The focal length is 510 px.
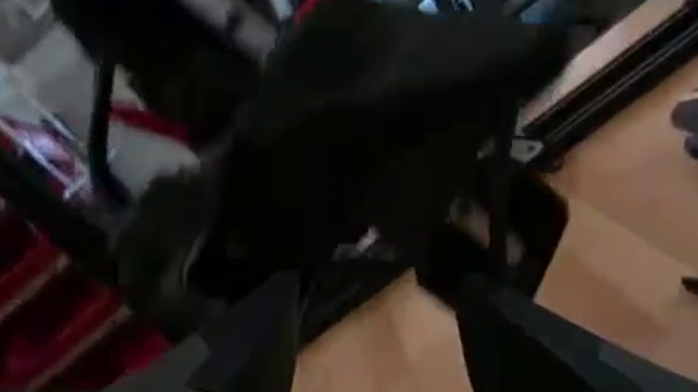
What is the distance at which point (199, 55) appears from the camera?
16.3cm

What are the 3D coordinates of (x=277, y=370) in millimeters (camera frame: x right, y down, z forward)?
(-12, 29, 83)

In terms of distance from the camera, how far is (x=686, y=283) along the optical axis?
34.9 centimetres

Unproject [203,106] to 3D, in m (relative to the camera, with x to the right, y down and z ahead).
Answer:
(-0.049, -0.030, 0.169)

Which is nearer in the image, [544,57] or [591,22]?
[544,57]

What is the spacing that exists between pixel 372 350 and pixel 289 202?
0.377m

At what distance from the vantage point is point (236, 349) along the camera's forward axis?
0.228 feet

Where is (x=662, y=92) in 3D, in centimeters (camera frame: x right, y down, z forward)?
(32.5, -10.7, 53.5)

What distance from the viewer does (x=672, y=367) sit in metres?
0.318

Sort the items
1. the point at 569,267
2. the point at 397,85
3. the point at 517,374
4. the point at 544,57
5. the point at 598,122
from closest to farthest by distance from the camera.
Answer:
the point at 517,374 → the point at 544,57 → the point at 397,85 → the point at 569,267 → the point at 598,122

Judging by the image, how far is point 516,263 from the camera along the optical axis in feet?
0.658

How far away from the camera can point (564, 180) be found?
1.742 feet

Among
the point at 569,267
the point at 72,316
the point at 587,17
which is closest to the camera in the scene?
the point at 569,267

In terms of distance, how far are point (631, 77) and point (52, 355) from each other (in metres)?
2.235

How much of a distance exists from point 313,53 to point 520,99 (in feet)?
0.214

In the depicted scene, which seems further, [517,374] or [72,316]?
[72,316]

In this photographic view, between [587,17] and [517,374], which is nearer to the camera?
[517,374]

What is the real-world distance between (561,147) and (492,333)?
524 millimetres

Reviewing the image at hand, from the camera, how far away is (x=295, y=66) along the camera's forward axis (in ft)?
0.523

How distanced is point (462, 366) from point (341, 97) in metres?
0.339

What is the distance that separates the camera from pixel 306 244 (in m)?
0.183

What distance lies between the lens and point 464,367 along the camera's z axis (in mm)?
425
